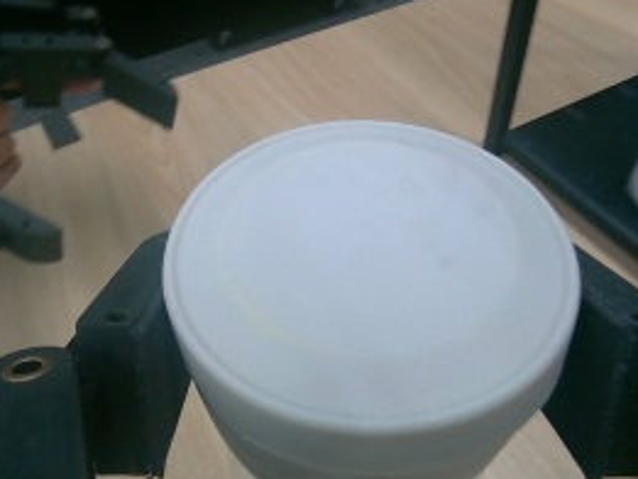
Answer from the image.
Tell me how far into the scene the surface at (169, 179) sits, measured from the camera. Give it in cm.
38.6
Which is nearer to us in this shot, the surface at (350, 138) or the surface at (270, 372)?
surface at (270, 372)
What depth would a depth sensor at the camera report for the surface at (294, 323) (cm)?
7.6
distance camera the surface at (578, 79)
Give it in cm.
43.9
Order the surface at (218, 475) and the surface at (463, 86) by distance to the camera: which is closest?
surface at (218, 475)
